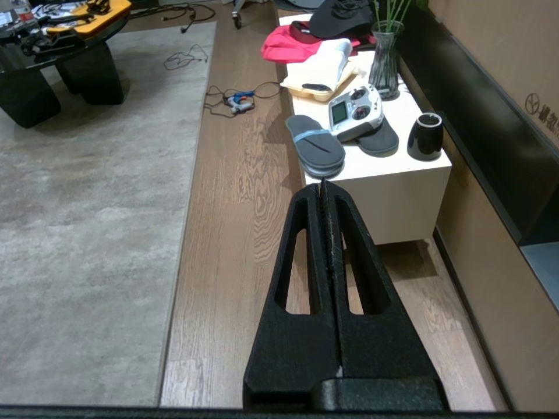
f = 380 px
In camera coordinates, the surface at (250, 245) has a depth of 1.35 metres.
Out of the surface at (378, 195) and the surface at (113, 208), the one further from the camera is the surface at (113, 208).
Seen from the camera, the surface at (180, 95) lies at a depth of 2.12 metres.
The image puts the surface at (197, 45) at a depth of 2.55 metres.
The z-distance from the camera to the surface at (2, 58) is 1.69 metres.
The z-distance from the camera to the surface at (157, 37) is 2.71 metres.
